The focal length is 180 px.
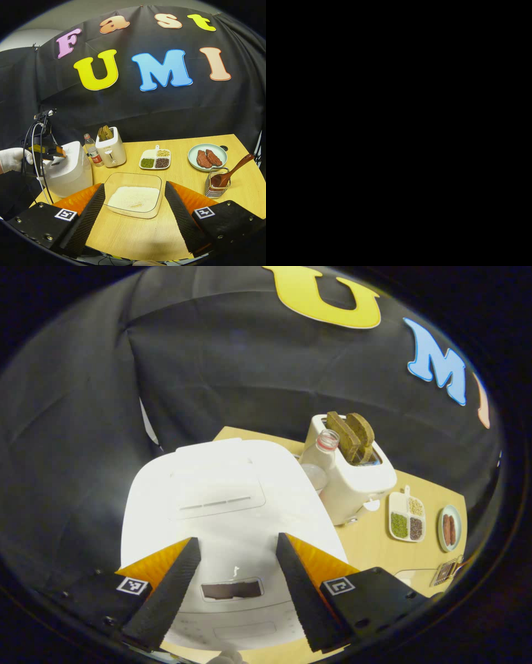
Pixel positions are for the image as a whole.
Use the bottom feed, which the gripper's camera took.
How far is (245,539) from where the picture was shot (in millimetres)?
153

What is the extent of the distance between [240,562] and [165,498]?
118 millimetres

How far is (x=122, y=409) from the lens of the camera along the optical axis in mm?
466

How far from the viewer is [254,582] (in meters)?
0.123

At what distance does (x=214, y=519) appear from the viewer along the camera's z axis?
0.546 feet

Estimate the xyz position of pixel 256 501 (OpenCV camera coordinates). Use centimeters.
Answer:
(-0.9, 4.5, 18.5)

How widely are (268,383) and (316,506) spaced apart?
43.4 centimetres

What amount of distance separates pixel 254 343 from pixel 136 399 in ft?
1.640

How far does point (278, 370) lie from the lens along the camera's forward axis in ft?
1.423

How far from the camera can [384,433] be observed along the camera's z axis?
1.668 feet

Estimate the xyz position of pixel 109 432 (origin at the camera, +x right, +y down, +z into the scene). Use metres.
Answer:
(-0.559, -0.142, 0.440)

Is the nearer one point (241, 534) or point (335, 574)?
point (335, 574)

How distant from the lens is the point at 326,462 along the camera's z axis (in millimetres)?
270

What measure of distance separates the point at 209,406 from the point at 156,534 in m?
0.533

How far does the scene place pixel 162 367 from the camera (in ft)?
1.460

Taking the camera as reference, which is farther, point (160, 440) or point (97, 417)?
point (160, 440)

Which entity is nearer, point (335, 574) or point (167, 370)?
point (335, 574)

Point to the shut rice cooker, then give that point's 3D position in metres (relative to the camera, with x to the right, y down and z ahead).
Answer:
[222,509], at (-0.045, 0.053, 0.176)
